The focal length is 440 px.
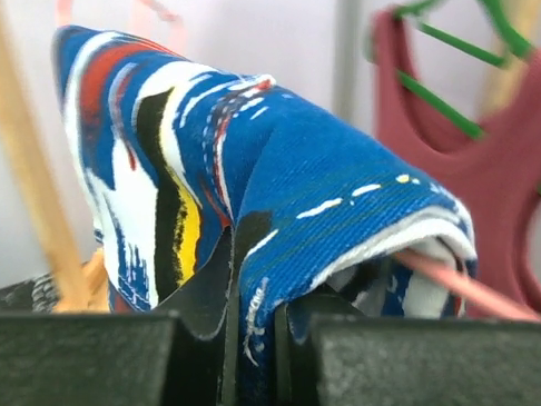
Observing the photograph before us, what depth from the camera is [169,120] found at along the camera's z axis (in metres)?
0.155

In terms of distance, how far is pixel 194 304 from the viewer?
0.277ft

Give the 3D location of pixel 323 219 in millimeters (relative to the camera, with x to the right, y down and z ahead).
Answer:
(11, 3, 90)

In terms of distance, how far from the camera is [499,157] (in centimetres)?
33.0

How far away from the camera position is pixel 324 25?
0.783 m

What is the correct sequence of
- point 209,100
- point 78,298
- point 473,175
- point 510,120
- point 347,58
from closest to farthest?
point 209,100 < point 510,120 < point 473,175 < point 78,298 < point 347,58

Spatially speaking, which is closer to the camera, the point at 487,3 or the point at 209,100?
the point at 209,100

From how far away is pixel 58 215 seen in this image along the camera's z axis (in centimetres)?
57.2

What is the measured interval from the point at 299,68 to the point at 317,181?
2.458 ft

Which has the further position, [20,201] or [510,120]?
[20,201]

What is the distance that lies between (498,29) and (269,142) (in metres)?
0.285

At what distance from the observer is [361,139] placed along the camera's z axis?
11.1 cm

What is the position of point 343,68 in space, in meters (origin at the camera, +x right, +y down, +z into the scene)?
(0.142, -0.262, 0.833)

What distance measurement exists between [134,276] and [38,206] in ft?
1.328

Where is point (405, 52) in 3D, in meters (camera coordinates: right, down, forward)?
(0.152, -0.169, 0.481)

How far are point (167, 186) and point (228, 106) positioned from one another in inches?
1.89

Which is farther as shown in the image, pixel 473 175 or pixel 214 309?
pixel 473 175

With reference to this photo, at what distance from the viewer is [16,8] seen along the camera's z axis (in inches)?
21.86

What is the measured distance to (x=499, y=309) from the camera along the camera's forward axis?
0.325ft

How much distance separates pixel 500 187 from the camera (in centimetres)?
33.4

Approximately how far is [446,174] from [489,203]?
0.063 m

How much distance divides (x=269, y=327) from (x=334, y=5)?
0.800 m

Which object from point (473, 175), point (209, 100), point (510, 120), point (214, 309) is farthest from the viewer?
point (473, 175)
